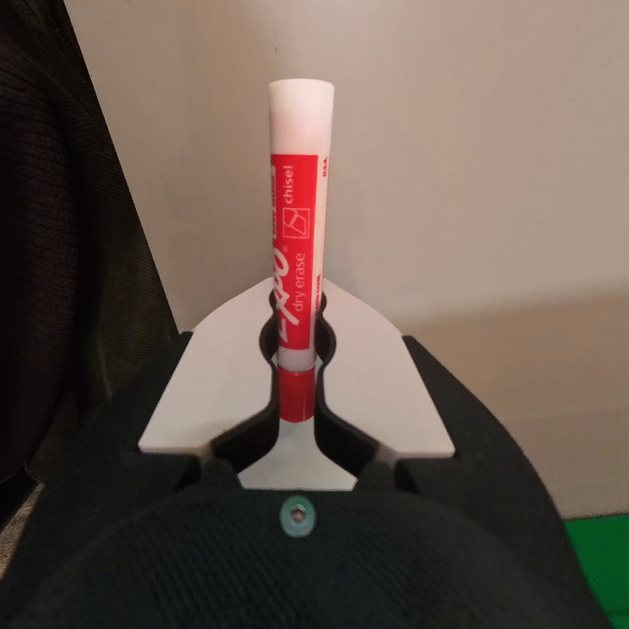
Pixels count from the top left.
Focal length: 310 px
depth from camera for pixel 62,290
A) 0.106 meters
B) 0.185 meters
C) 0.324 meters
B) 0.185 meters

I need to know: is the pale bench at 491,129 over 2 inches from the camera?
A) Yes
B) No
A) Yes

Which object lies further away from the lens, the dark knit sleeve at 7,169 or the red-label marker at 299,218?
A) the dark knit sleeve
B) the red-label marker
A) the dark knit sleeve

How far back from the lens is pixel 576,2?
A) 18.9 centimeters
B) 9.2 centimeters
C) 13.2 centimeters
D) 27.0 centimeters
C) 13.2 centimeters

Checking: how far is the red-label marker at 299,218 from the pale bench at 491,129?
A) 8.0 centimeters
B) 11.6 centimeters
B) 11.6 centimeters

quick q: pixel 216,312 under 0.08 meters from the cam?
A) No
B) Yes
A) No

